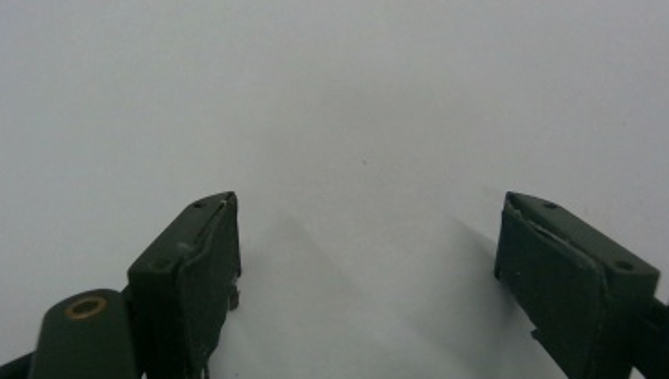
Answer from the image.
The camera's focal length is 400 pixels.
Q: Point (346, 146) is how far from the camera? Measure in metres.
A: ~0.127 m
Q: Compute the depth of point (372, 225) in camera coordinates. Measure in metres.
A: ~0.113 m
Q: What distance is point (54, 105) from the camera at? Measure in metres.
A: ~0.138 m
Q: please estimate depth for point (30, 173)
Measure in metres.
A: ~0.123 m
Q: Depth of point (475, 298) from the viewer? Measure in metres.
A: ~0.102 m
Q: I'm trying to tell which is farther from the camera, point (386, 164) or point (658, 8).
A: point (658, 8)
